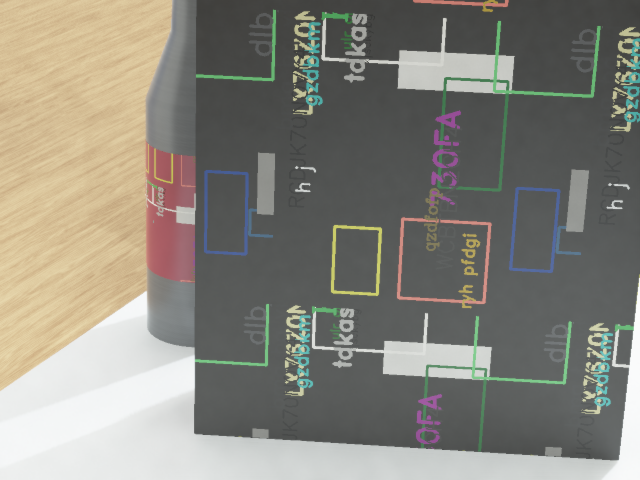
Determine whether the spot at column 479, row 305 is located at a distance greater than 45 cm from the camera. True or false? true
How far into the scene is the spot at column 503, row 222, counting from the camera? About 81.3 cm.
From the spot at column 160, row 253, how far is the spot at column 186, row 73? It comes to 10.6 cm.
At what distance from the camera does the spot at column 186, row 73 appear? Estimated at 91.1 cm.
Let me know the depth of the spot at column 636, row 191. Estimated at 80.2 cm.
Is the spot at column 160, row 253 nearer the camera than the spot at column 328, row 27, or is it the reverse? Closer: the spot at column 328, row 27
